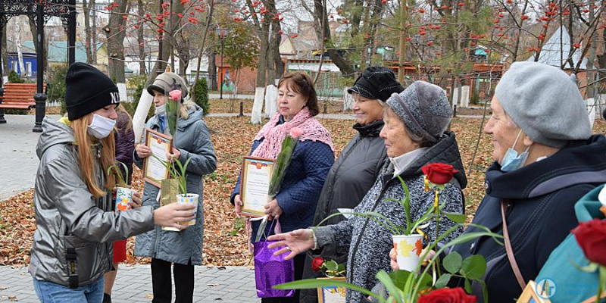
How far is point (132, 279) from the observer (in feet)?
22.3

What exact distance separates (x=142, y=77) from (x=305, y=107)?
26065 mm

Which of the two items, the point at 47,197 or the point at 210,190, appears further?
the point at 210,190

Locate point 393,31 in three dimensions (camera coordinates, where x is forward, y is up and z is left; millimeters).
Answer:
(7809, 1480, -1115)

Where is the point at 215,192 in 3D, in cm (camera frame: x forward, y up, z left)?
(1130, -72, 156)

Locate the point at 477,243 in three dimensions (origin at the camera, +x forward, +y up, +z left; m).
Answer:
(2.20, -0.32, -0.61)

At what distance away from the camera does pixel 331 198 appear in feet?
12.7

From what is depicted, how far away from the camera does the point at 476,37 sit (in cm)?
806

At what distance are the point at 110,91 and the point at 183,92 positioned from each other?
1.81 meters

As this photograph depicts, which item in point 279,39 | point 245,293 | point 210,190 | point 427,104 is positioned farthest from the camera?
point 279,39

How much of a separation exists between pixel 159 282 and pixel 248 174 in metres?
1.33

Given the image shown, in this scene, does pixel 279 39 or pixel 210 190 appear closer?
pixel 210 190

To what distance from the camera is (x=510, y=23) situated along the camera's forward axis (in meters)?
9.15

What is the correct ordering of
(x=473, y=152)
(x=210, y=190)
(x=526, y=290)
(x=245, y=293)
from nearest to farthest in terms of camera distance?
(x=526, y=290) → (x=245, y=293) → (x=210, y=190) → (x=473, y=152)

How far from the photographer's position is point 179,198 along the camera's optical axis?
3.49 metres

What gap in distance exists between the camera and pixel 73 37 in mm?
18734

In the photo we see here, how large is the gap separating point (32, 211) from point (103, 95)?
7.08 metres

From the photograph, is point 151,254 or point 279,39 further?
point 279,39

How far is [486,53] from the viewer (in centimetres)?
891

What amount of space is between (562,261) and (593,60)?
506 inches

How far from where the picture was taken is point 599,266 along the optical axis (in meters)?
1.12

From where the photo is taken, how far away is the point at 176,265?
16.4ft

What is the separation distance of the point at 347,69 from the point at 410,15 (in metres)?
11.1
